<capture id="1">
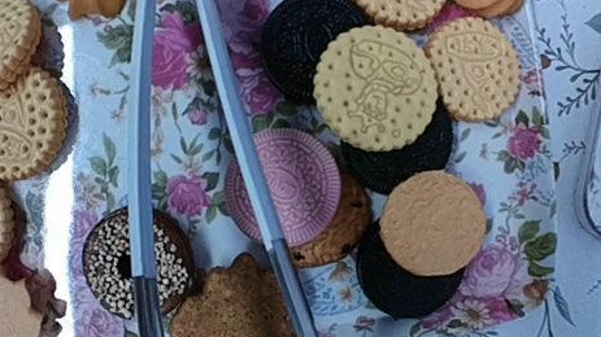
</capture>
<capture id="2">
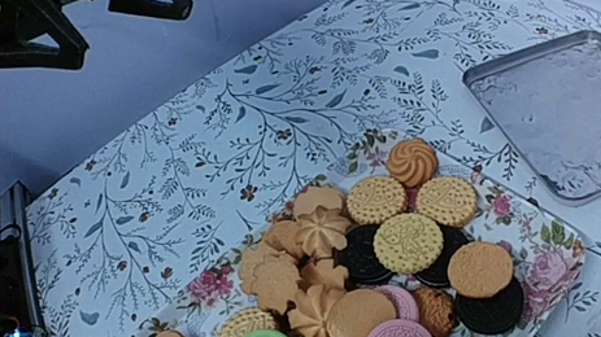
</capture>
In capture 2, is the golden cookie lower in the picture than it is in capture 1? yes
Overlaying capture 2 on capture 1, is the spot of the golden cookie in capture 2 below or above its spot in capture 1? below
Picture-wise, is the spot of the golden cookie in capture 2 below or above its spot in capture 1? below
